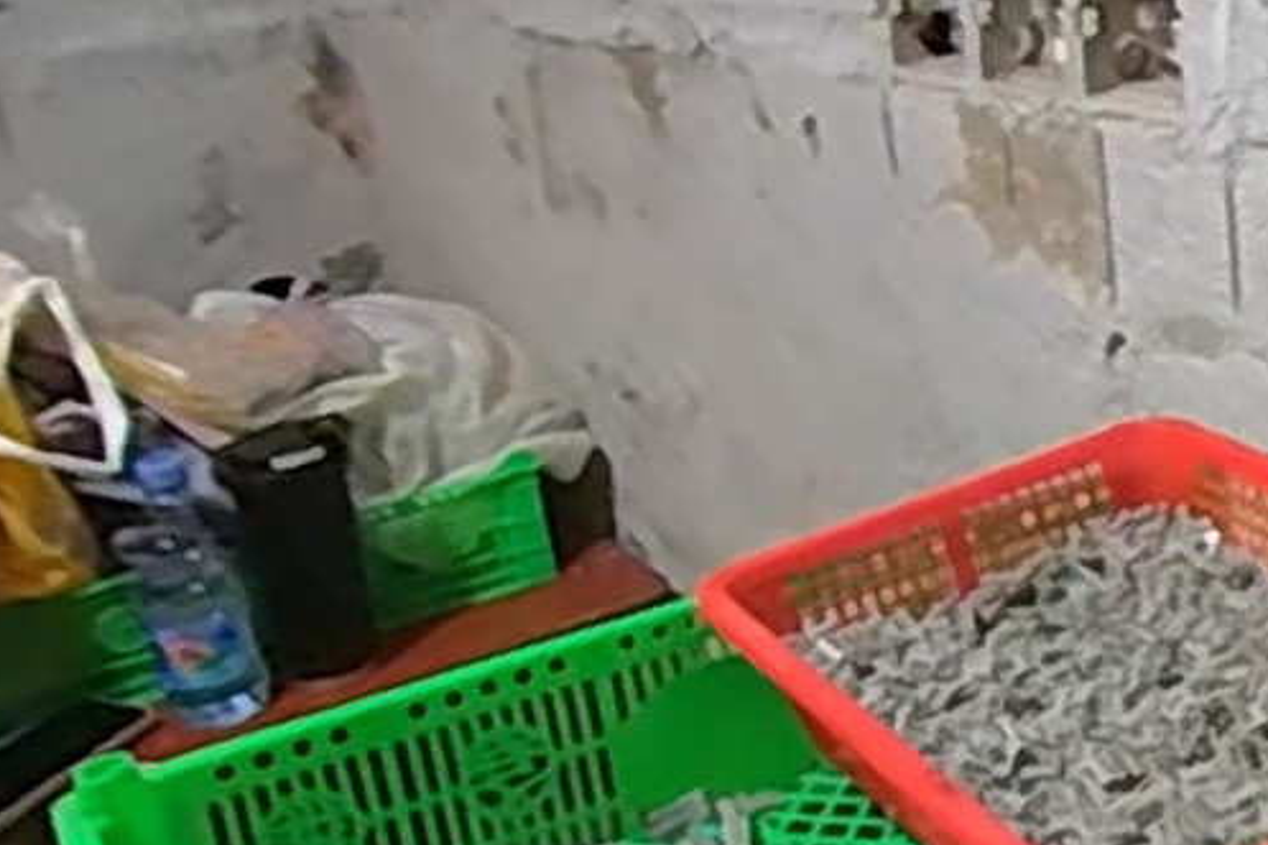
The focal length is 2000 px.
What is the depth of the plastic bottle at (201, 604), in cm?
141.6
